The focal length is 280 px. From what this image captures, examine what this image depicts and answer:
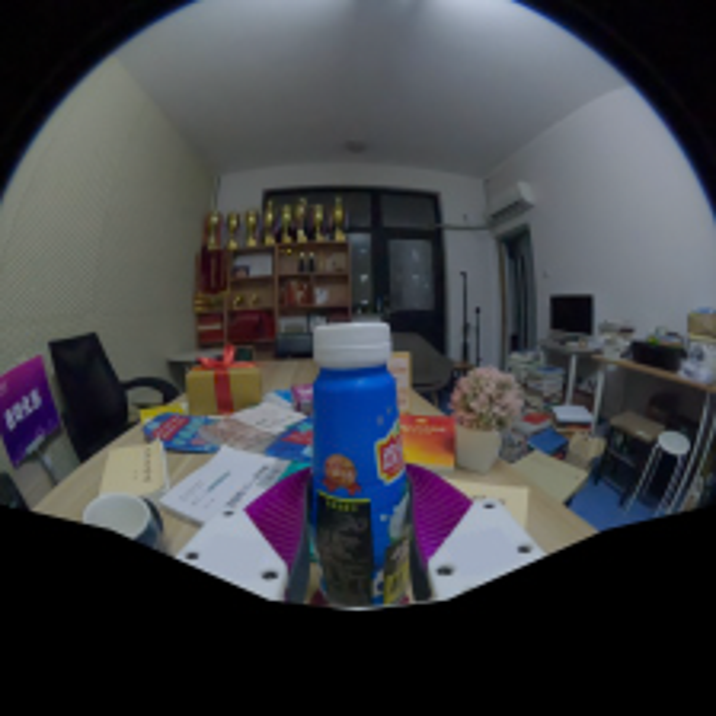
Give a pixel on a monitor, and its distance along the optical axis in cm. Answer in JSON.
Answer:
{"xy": [576, 321], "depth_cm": 191.9}

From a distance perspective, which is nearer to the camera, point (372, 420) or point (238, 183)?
point (372, 420)

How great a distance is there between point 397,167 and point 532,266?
218.0cm

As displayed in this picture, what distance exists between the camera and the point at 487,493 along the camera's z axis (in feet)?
1.03

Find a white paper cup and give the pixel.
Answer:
(123, 516)

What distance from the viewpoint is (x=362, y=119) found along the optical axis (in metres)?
2.05

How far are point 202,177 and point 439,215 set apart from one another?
3.09 meters

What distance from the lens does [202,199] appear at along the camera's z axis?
254.6 centimetres

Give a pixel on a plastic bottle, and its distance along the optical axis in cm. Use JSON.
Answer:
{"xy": [356, 449], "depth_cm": 9.8}

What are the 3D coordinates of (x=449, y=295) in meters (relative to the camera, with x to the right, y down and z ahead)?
(1.171, -0.797, 3.480)

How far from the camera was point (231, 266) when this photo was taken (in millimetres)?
2887

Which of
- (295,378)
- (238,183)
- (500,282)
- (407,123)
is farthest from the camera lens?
(500,282)

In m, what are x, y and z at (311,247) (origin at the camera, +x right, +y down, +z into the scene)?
(-0.551, -1.245, 3.002)

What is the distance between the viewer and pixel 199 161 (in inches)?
86.27

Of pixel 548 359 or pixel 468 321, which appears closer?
pixel 548 359

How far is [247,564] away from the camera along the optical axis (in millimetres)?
61

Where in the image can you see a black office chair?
(91, 391)

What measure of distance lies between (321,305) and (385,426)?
300.7 centimetres

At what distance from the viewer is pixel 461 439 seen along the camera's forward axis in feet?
1.34

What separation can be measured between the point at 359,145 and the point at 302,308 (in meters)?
2.10

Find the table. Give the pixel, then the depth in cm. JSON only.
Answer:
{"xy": [544, 506], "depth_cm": 27.8}

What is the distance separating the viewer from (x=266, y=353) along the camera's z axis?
2977 mm
